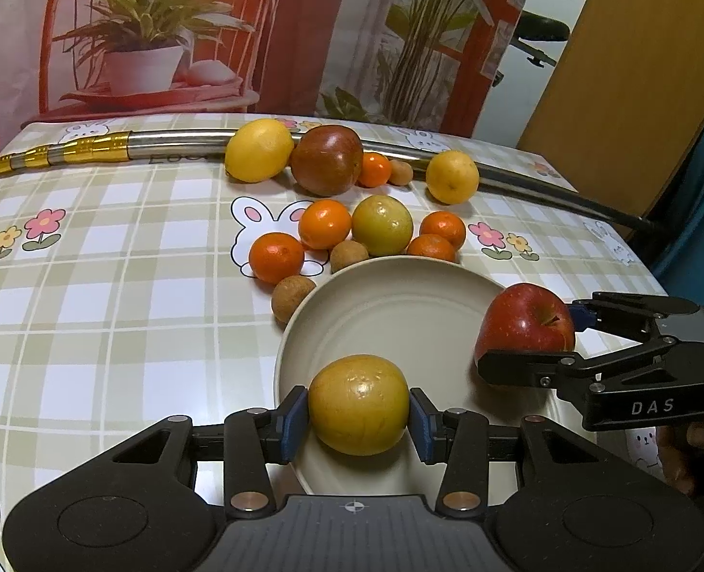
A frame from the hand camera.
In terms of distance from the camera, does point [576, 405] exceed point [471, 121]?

No

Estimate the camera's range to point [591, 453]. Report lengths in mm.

65

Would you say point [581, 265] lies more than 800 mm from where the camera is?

No

